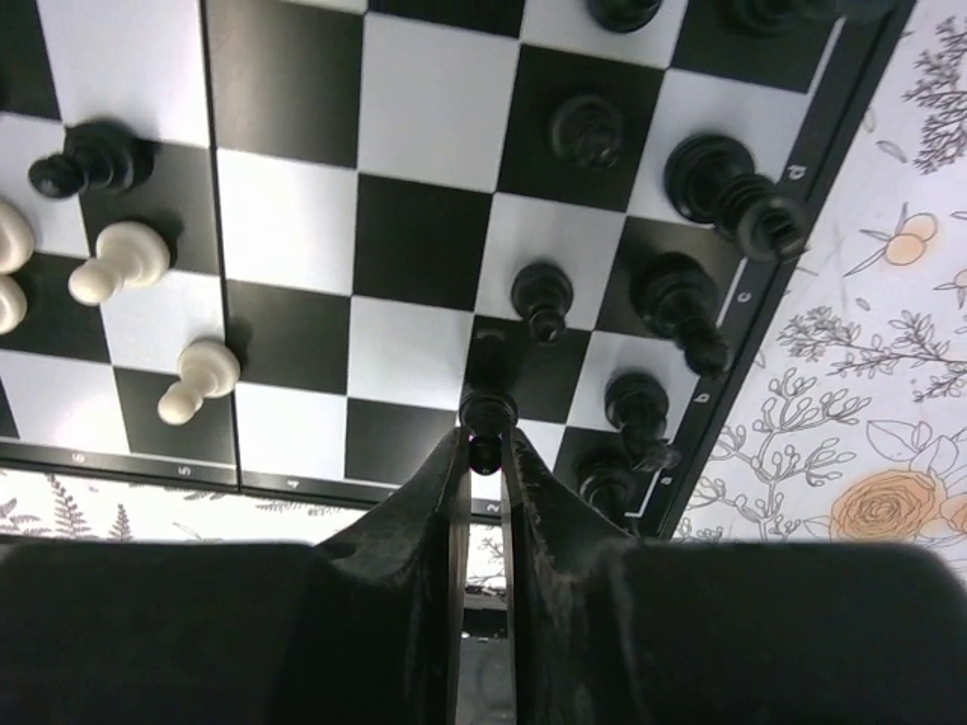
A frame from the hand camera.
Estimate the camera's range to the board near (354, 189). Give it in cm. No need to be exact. approx. 14cm
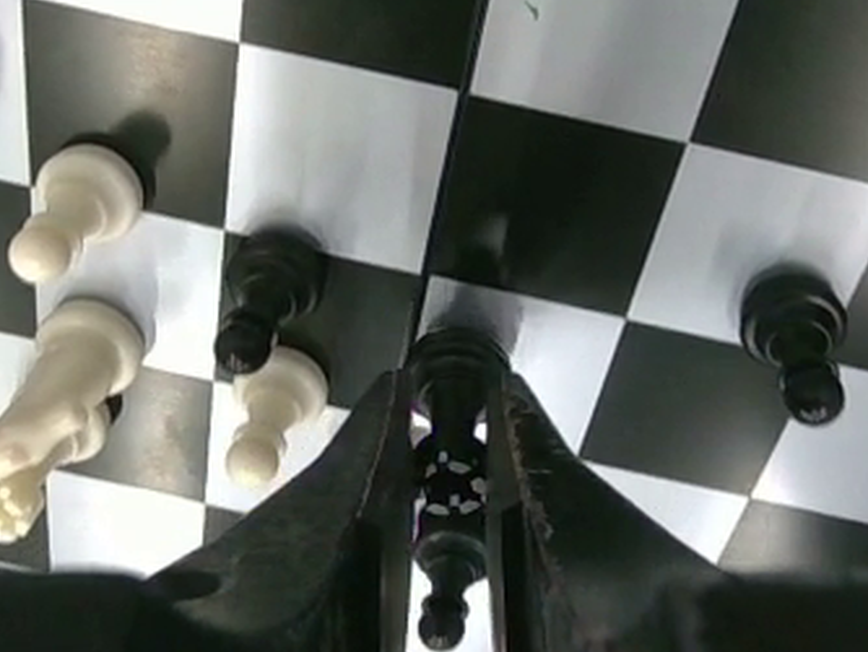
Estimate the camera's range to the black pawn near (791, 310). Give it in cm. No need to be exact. approx. 15cm
